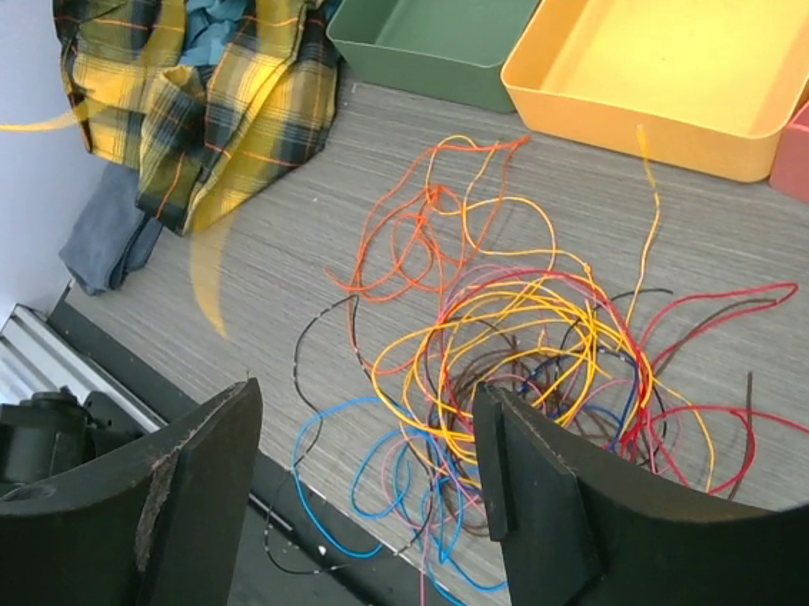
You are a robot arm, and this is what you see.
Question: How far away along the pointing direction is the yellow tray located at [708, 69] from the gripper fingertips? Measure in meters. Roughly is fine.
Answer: The yellow tray located at [708, 69]: 0.30 m.

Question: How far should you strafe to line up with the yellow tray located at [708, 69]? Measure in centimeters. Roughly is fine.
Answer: 23 cm to the right, more or less.

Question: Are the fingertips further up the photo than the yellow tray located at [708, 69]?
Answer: No.

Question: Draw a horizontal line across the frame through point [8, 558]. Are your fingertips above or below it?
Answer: The fingertips appear above point [8, 558] in the frame.

